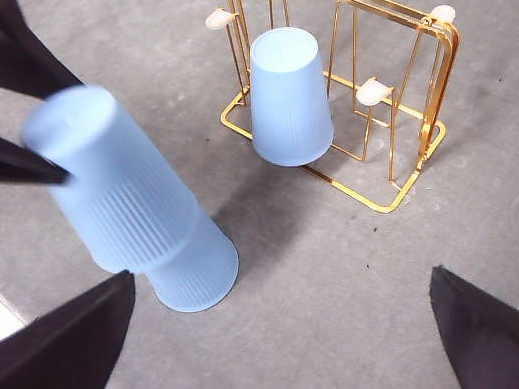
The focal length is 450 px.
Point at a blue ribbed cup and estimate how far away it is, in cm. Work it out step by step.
Location: (138, 221)
Endpoints: (82, 240), (171, 169)
Size in the image = √((171 − 82)² + (240 − 169)²) = 114 px
Real size ≈ 7.2 cm
Depth = focal length × real size ÷ size in the image = 450 × 7.2 ÷ 114 = 28.4 cm
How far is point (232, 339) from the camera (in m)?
0.392
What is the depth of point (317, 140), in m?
0.416
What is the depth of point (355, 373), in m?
0.367
